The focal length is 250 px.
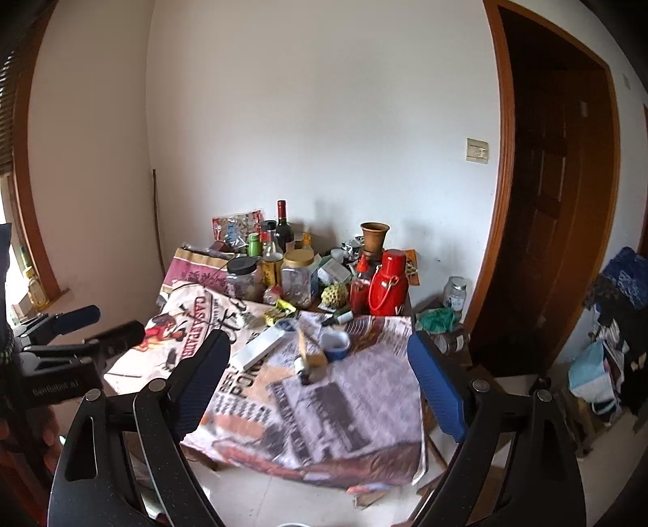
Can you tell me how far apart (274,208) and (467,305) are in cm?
92.0

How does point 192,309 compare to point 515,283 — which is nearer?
point 192,309

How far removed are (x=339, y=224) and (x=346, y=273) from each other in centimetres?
20.3

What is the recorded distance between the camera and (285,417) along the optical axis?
0.413 m

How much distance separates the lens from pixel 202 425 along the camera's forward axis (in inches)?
14.97

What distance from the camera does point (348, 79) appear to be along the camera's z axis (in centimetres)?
66.7

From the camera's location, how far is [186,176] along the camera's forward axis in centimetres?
94.1

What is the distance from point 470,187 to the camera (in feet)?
2.449

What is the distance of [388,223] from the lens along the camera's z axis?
88.2cm

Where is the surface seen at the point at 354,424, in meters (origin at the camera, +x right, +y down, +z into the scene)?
(0.070, 0.290, 0.394)

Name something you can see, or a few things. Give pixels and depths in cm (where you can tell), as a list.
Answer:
- clay vase (375, 237): 67.7 cm
- table (324, 414): 42.0 cm
- long white box (259, 348): 56.7 cm
- dark wooden door (547, 227)
- blue-and-white cup (335, 343): 56.4 cm
- small brown carton (313, 356): 51.7 cm

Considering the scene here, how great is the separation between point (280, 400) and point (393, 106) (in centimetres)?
90.8

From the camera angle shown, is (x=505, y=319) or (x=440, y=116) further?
(x=505, y=319)

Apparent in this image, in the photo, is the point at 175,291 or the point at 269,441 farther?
the point at 175,291

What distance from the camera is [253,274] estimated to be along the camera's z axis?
708 millimetres

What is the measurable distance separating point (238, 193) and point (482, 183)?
3.091 feet

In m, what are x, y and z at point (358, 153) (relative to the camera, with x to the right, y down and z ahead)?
(0.144, -0.396, 0.789)

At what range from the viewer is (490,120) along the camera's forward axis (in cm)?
60.8
